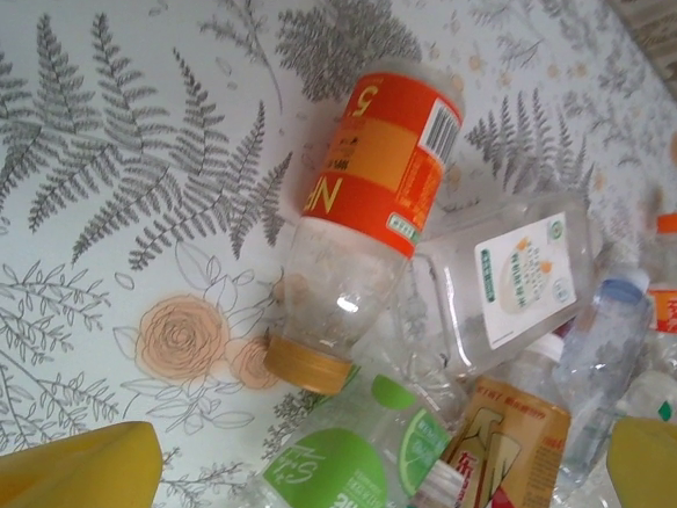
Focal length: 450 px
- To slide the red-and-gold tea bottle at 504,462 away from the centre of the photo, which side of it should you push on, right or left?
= left
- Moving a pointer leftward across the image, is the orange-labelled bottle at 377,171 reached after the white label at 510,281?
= yes
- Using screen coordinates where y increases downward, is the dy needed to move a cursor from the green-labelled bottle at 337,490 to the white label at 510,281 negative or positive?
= negative
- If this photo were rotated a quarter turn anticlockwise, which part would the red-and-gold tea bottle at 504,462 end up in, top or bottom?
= top
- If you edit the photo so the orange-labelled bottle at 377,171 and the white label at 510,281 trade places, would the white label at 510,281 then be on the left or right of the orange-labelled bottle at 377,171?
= left
